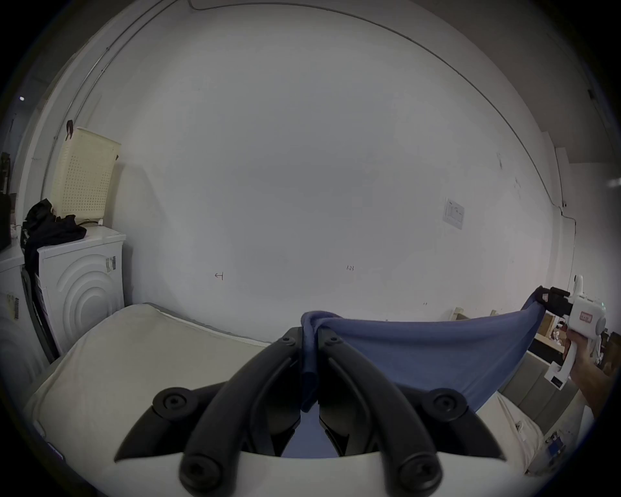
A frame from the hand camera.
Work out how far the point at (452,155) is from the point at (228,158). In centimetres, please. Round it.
142
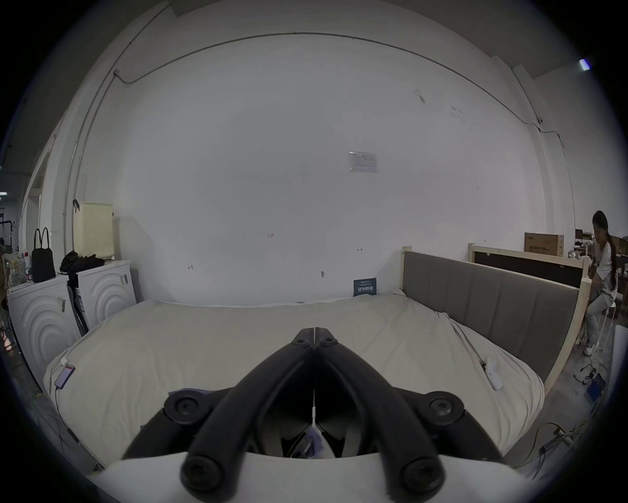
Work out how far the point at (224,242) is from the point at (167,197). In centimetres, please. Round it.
72
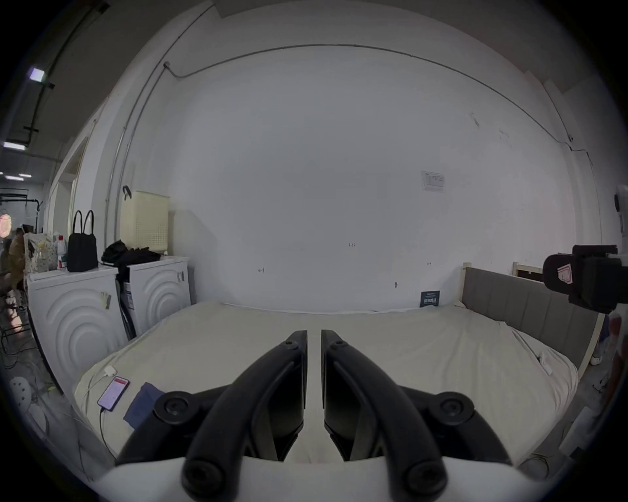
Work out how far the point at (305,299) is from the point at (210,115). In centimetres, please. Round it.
190
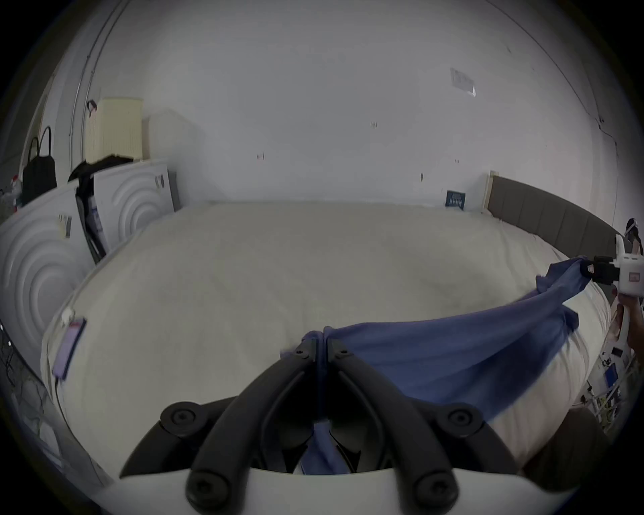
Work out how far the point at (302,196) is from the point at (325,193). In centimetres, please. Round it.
14
